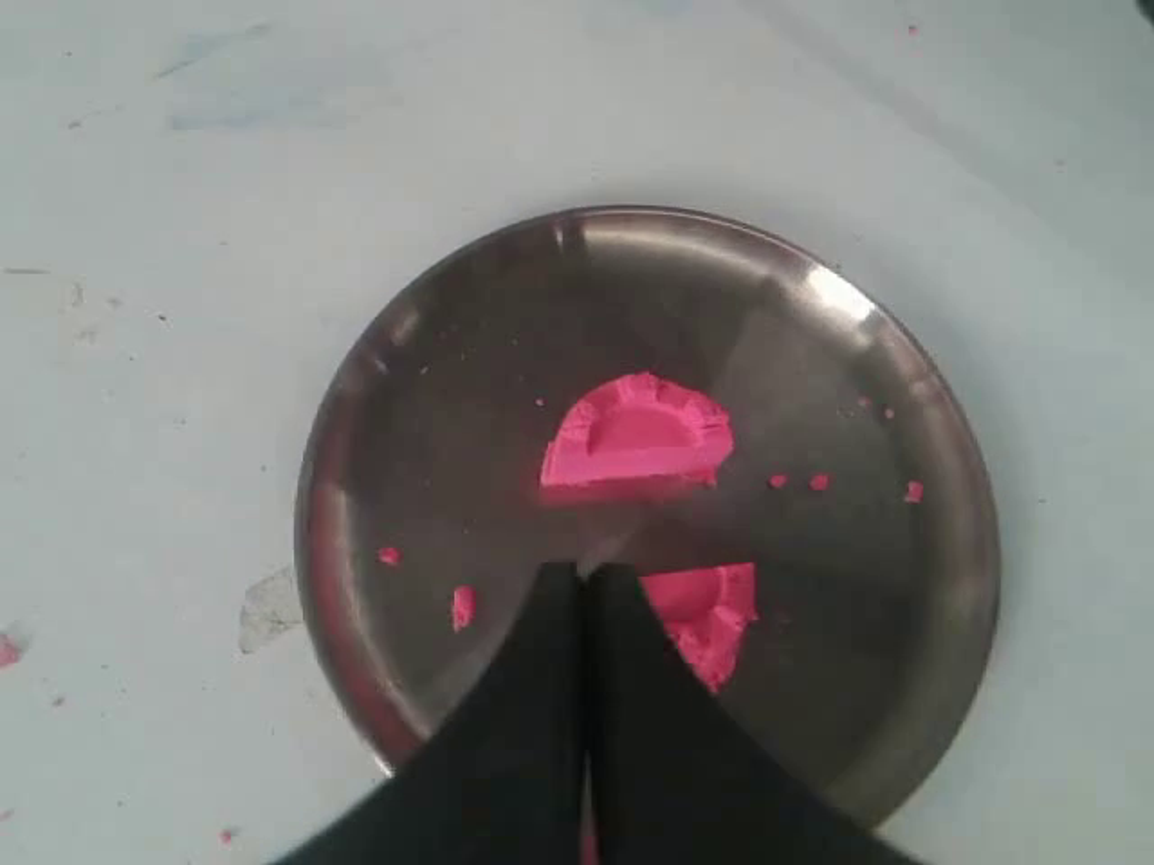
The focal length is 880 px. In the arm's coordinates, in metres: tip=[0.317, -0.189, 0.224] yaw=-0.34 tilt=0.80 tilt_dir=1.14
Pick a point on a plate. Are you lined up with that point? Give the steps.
Plate: at (866, 543)
Where the gripper would land if lowered straight down: (518, 737)
Offset right in the image ≈ 0.132 m
Offset up in the image ≈ 0.072 m
Image right, in the arm's axes = (cos(yaw), sin(yaw)) = (cos(-0.34), sin(-0.34)) = (0.943, -0.333)
Image up, in the arm's axes = (-sin(yaw), cos(yaw)) = (0.333, 0.943)
Move = offset right × image right + offset up × image up = 0.132 × (0.943, -0.333) + 0.072 × (0.333, 0.943) = (0.148, 0.024) m
Target = tip + move = (0.317, -0.189) + (0.148, 0.024) = (0.465, -0.165) m
Length of the move = √(0.148² + 0.024²) = 0.150 m
Lined up (within 0.02 m)? 0.150 ≥ 0.02, so no
